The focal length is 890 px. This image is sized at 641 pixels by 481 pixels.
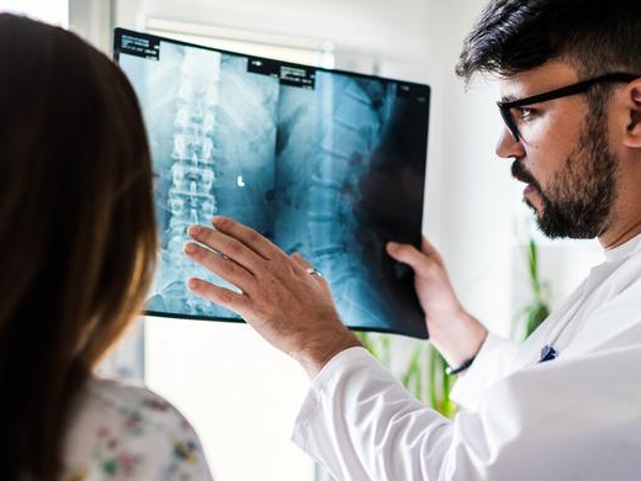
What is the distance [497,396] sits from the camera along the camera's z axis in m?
1.04

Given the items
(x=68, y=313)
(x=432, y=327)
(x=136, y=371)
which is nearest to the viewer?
(x=68, y=313)

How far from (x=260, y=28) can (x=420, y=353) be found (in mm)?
970

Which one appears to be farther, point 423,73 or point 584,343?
point 423,73

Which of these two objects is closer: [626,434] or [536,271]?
[626,434]

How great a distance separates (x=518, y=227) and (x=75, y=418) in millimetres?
1866

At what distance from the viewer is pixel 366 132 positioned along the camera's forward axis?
1.49 meters

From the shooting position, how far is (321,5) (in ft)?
7.52

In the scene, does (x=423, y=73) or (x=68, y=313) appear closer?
(x=68, y=313)

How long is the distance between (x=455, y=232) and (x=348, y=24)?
0.67 metres

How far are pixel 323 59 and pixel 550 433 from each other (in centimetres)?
154

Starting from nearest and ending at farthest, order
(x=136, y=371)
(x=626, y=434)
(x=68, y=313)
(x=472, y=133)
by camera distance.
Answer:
1. (x=68, y=313)
2. (x=626, y=434)
3. (x=136, y=371)
4. (x=472, y=133)

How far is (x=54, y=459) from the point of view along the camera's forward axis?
2.03ft

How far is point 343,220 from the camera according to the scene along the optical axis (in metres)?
1.46

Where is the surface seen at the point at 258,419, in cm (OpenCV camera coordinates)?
(-17, 48, 234)

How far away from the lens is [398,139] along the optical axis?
1.52 m

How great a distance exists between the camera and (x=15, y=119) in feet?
2.07

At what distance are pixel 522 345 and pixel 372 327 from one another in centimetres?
26

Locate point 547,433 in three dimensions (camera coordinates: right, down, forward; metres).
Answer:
(0.25, 0.22, 1.00)

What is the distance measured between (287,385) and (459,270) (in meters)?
0.60

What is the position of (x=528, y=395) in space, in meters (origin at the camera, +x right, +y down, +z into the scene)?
(0.24, 0.18, 1.02)

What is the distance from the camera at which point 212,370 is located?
2236mm

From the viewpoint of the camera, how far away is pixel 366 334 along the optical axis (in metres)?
2.31
